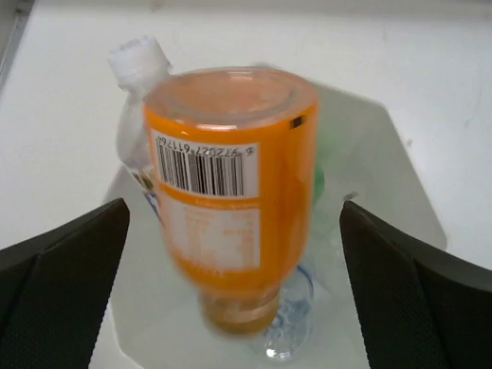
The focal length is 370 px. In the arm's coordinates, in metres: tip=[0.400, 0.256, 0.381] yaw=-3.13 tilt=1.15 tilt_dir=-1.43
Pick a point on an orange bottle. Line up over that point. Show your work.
Orange bottle: pixel (232, 131)
Going straight down, the gripper lands at: (317, 243)
Error right in the picture ≈ 0.008 m, ignoring height (the point only appears left of the landing spot because of the viewpoint)
Error up in the picture ≈ 0.022 m
Picture right, in the arm's axes = (cos(yaw), sin(yaw)) = (cos(-3.13), sin(-3.13)) = (-1.000, -0.012)
Picture up, in the arm's axes = (-sin(yaw), cos(yaw)) = (0.012, -1.000)
Move = error right * picture right + error up * picture up = 0.008 * (-1.000, -0.012) + 0.022 * (0.012, -1.000) = (-0.008, -0.022) m
New position = tip + move = (0.400, 0.256) + (-0.008, -0.022) = (0.392, 0.234) m
Distance to move = sqrt((-0.008)^2 + (-0.022)^2) = 0.023 m
Lined up before the move (within 0.02 m)? 0.023 >= 0.02, so no
